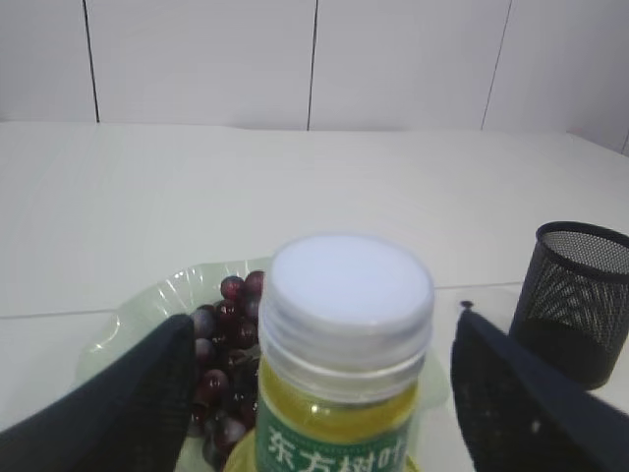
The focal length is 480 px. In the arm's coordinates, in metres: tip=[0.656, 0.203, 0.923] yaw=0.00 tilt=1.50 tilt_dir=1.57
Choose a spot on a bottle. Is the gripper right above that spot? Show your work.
Bottle: at (346, 305)
Spot straight below the gripper: (323, 347)
Offset right in the image ≈ 0.002 m
Offset up in the image ≈ -0.014 m (as if seen from straight overhead; perspective puts the point's pixel above the landing spot)
Image right, in the arm's axes = (cos(yaw), sin(yaw)) = (cos(0.00), sin(0.00)) = (1.000, 0.000)
Image up, in the arm's axes = (-sin(yaw), cos(yaw)) = (0.000, 1.000)
Move = offset right * image right + offset up * image up = 0.002 * (1.000, 0.000) + (-0.014) * (0.000, 1.000) = (0.002, -0.014) m
Target = tip + move = (0.656, 0.203) + (0.002, -0.014) = (0.658, 0.189) m
Length of the move = sqrt(0.002^2 + (-0.014)^2) = 0.014 m
Lined up (within 0.02 m)? 0.014 < 0.02, so yes
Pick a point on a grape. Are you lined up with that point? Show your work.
Grape: at (232, 285)
Spot straight below the gripper: (323, 347)
Offset right in the image ≈ -0.050 m
Offset up in the image ≈ 0.191 m
Image right, in the arm's axes = (cos(yaw), sin(yaw)) = (cos(0.00), sin(0.00)) = (1.000, 0.000)
Image up, in the arm's axes = (-sin(yaw), cos(yaw)) = (0.000, 1.000)
Move = offset right * image right + offset up * image up = -0.050 * (1.000, 0.000) + 0.191 * (0.000, 1.000) = (-0.050, 0.191) m
Target = tip + move = (0.656, 0.203) + (-0.050, 0.191) = (0.606, 0.394) m
Length of the move = sqrt((-0.050)^2 + 0.191^2) = 0.197 m
Lined up (within 0.02 m)? 0.197 >= 0.02, so no
